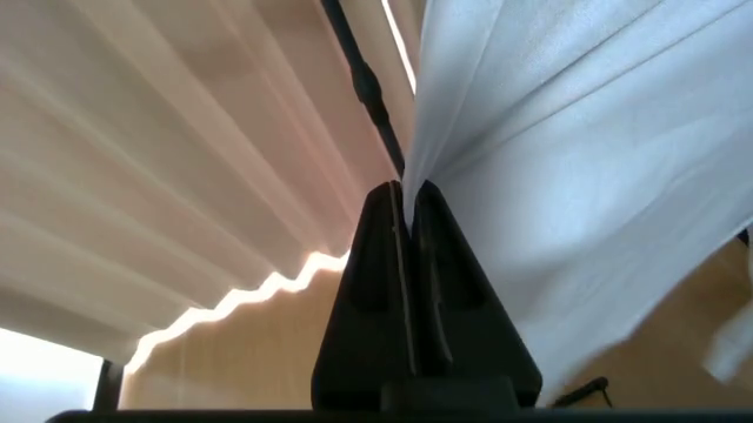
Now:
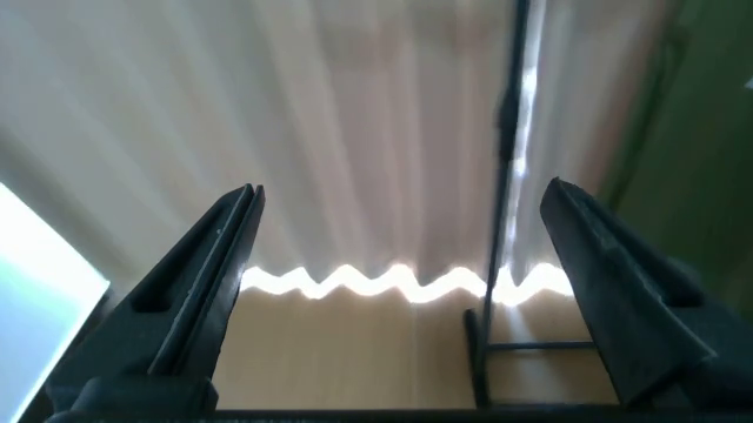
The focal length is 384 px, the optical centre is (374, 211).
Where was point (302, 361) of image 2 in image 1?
[304, 347]
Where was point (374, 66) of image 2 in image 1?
[249, 69]
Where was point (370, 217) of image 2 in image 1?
[311, 201]
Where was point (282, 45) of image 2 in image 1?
[154, 80]
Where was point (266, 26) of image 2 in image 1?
[130, 69]
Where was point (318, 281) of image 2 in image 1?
[292, 273]
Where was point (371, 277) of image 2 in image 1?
[337, 252]
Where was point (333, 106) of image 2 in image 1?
[229, 117]
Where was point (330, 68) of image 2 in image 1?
[209, 85]
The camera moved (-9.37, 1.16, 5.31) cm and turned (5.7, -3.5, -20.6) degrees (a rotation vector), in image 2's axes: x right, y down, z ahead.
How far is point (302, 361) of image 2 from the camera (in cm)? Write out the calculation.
Same point in image 1: (304, 347)
Lens distortion: small
With the camera's turn undone = (304, 347) rotated by (-5.7, 3.5, 20.6) degrees = (274, 358)
Shift in x = 274 - 302 = -28 px
Pixels from centre = 274 - 374 = -100 px
Depth = (focal length * move right - pixels from centre * move ahead) / shift = (384 * (-9.37) - (-100) * 5.31) / (-28) = (-3598.08 - (-531)) / (-28) = -3067.08 / (-28) = 109.5 cm
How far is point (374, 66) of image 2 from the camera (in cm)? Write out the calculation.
Same point in image 1: (249, 69)
Lens distortion: small
With the camera's turn undone = (249, 69) rotated by (-5.7, 3.5, 20.6) degrees = (326, 83)
Shift in x = 326 - 374 = -48 px
Pixels from centre = 326 - 374 = -48 px
Depth = (focal length * move right - pixels from centre * move ahead) / shift = (384 * (-9.37) - (-48) * 5.31) / (-48) = (-3598.08 - (-254.88)) / (-48) = -3343.2 / (-48) = 69.6 cm
